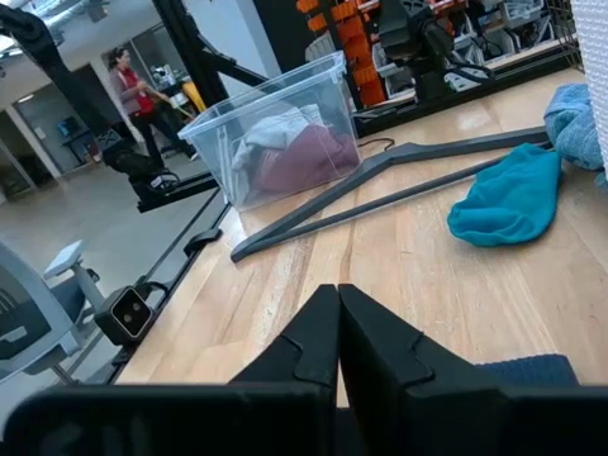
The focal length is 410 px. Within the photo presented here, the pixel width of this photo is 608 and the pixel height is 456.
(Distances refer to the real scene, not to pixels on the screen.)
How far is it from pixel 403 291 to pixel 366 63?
304.2cm

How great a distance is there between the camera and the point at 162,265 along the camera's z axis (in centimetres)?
334.4

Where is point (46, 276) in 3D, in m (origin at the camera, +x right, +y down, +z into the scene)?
(-0.926, 0.175, 1.426)

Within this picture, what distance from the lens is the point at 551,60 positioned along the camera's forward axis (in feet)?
2.13

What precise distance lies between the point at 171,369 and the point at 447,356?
36.3 cm

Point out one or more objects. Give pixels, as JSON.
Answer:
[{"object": "clear bin", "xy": [281, 127]}]

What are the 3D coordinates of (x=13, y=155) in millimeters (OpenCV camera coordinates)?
(-3444, -862, 4689)

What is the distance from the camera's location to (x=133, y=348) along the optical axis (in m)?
0.43

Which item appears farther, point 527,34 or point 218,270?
point 527,34

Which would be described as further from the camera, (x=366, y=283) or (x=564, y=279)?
(x=366, y=283)

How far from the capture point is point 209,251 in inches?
23.10

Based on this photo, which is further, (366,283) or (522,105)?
(522,105)

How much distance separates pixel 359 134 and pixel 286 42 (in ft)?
10.18

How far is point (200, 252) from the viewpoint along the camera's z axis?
59.5 centimetres

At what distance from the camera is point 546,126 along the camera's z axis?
41.8 cm

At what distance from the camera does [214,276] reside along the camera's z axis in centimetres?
50.8

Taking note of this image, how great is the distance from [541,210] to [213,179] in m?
0.66

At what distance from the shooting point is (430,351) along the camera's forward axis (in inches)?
2.62
